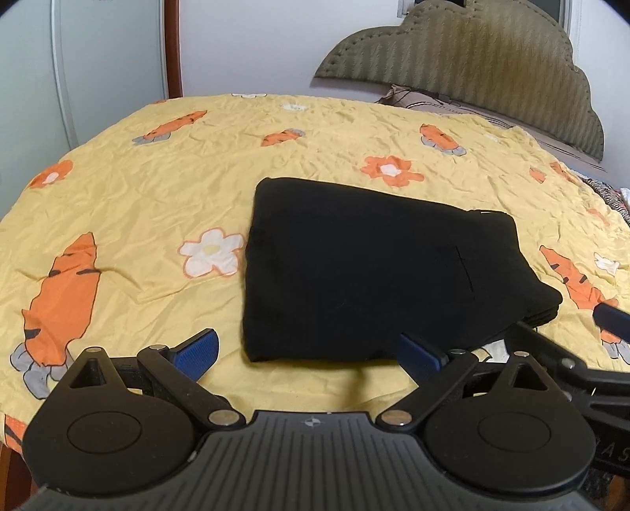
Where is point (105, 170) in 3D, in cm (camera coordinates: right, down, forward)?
(-33.7, -15.0, 37.2)

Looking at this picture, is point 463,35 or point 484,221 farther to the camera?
point 463,35

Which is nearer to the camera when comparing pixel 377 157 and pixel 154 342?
pixel 154 342

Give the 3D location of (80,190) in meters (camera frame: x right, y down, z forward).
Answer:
(-0.345, -0.107, 0.326)

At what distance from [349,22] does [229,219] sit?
4.500 feet

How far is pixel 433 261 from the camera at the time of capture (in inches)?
9.23

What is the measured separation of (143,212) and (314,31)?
53.01 inches

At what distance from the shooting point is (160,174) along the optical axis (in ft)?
1.199

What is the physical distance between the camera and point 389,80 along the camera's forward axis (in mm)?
1222

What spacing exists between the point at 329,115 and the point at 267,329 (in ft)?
1.900

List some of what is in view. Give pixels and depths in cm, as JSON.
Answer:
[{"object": "black pants", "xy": [355, 267], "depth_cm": 22.4}, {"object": "patterned pillow", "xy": [417, 98], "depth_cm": 107.0}, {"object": "yellow sheet", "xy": [165, 188], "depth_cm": 33.9}]

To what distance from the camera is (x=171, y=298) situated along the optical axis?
214 millimetres

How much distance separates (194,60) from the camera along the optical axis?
46.53 inches

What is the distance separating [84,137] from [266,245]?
3.178ft

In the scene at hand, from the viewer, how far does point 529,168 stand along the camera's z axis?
0.532 m

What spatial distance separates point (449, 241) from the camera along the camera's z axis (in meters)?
0.253

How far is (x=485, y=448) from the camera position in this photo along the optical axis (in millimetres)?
42

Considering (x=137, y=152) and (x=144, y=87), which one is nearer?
(x=137, y=152)
